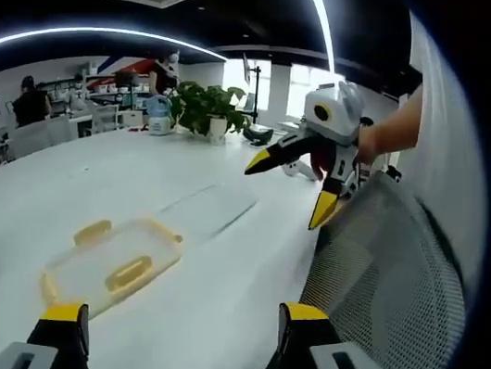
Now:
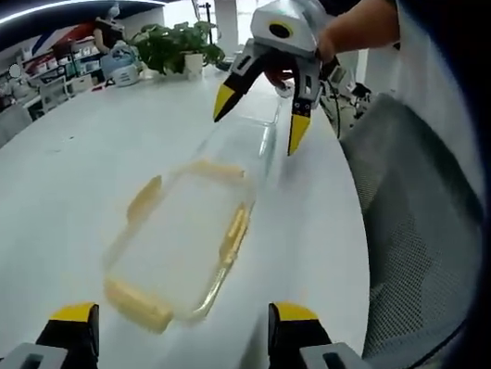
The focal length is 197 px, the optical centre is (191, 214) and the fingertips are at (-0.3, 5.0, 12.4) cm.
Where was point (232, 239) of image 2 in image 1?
[123, 280]
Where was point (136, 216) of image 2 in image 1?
[83, 243]
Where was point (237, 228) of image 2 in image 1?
[131, 273]
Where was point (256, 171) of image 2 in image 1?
[196, 239]
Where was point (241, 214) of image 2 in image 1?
[138, 264]
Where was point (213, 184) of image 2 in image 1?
[152, 240]
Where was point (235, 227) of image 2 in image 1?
[127, 271]
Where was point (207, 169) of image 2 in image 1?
[154, 226]
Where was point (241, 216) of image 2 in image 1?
[138, 266]
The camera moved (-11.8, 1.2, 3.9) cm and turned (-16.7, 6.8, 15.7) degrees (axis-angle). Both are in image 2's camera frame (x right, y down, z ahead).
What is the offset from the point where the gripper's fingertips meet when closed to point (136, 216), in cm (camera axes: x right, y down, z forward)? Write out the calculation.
Same point in image 1: (83, 243)
Lens distortion: too large to triangulate
Depth: about 19.8 cm
Right of the camera: about -5.7 cm
Down from the camera: about 0.2 cm
Offset = (right, down, depth) - fingertips = (-5.7, 0.2, 19.8) - (-0.3, 5.0, 12.4) = (-5.4, -4.8, 7.4) cm
Between the fingers? no
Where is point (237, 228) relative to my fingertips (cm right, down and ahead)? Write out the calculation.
Same point in image 1: (131, 273)
Lens distortion: small
Corrected for the turn = (131, 273) rotated by (16.7, -6.8, -15.7) degrees = (119, 232)
Shift in x = 119 - 237 = -118 px
Pixels from centre = 119 - 191 = -72 px
Depth = (focal length * move right - pixels from centre * move ahead) / shift = (197 * (-11.8) - (-72) * 3.9) / (-118) = (-2324.6 - (-280.8)) / (-118) = -2043.8 / (-118) = 17.3 cm
Right of the camera = (x - centre x) * depth / focal length = (237 - 191) * 17.3 / 197 = 4.0 cm
Down from the camera = (y - centre y) * depth / focal length = (228 - 214) * 17.3 / 197 = 1.2 cm
Offset = (right, down, depth) - fingertips = (4.0, 1.2, 17.3) - (-0.3, 5.0, 12.4) = (4.3, -3.8, 4.9) cm
Between the fingers? no
